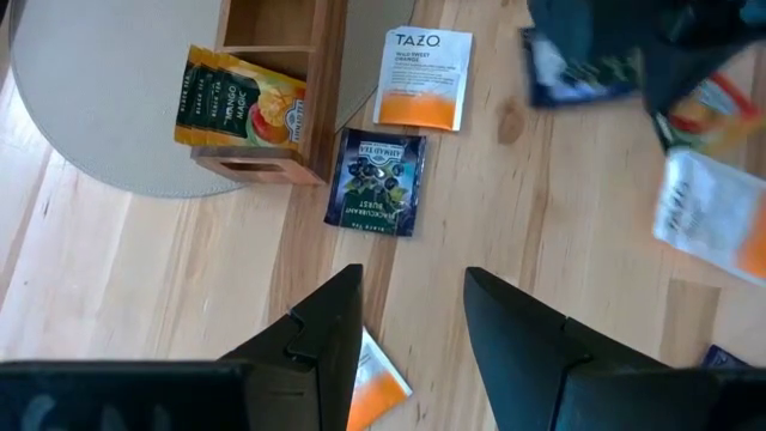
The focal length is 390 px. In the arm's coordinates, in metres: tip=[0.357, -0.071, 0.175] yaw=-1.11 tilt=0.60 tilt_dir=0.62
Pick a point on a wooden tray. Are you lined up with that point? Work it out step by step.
Wooden tray: at (321, 96)
Going straight down, the gripper lands at: (428, 303)
Error right in the picture ~ -0.071 m
Error up in the picture ~ 0.143 m
Picture right, in the arm's axes = (cos(yaw), sin(yaw)) = (cos(-1.11), sin(-1.11)) = (0.445, -0.896)
Picture up, in the arm's axes = (-sin(yaw), cos(yaw)) = (0.896, 0.445)
Move = error right * picture right + error up * picture up = -0.071 * (0.445, -0.896) + 0.143 * (0.896, 0.445) = (0.097, 0.127) m
Target = tip + move = (0.357, -0.071) + (0.097, 0.127) = (0.454, 0.056) m
Distance to move = sqrt(0.097**2 + 0.127**2) = 0.160 m
Lined up (within 0.02 m)? 0.160 >= 0.02, so no
